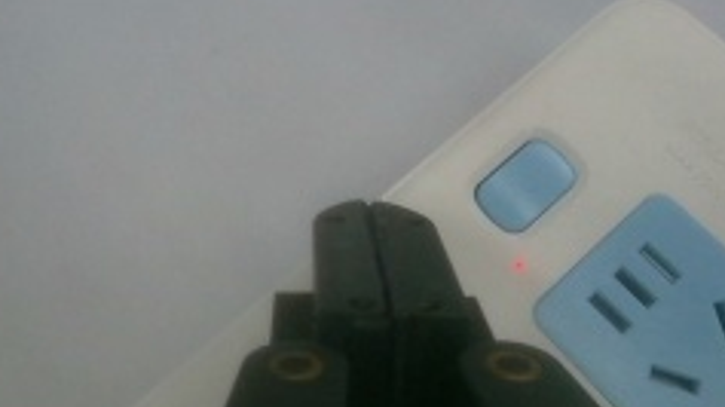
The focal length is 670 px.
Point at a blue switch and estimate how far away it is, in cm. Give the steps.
Pixel: (524, 182)
Edge pixels: (502, 161), (547, 206)
Size in pixels = √((547 − 502)² + (206 − 161)²) = 64 px
Actual size ≈ 1.1 cm
Distance = focal length × actual size / size in pixels = 670 × 1.1 / 64 = 11.5 cm
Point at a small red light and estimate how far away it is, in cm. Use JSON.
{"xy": [518, 264], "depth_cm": 11.4}
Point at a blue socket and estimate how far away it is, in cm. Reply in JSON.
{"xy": [674, 325], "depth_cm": 11.0}
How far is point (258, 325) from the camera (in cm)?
9.2
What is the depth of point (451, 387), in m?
0.075
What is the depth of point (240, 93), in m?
0.154
